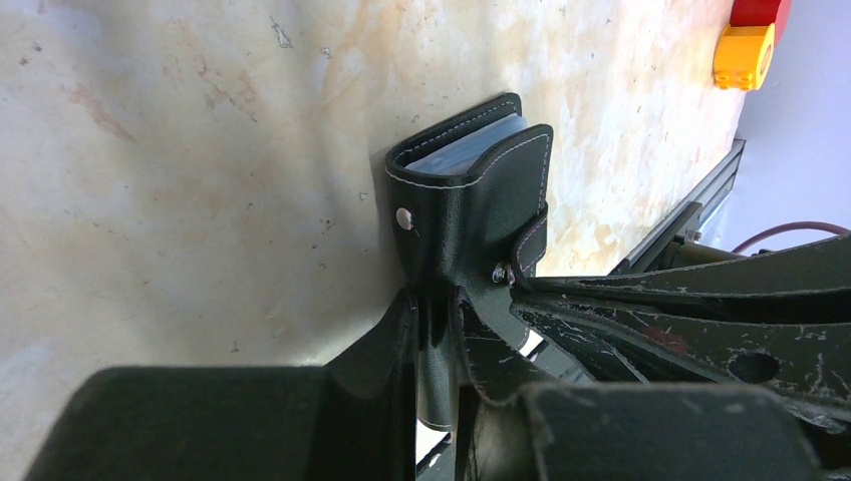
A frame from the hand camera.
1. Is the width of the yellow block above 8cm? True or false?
false
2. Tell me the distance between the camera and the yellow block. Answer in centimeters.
34.6cm
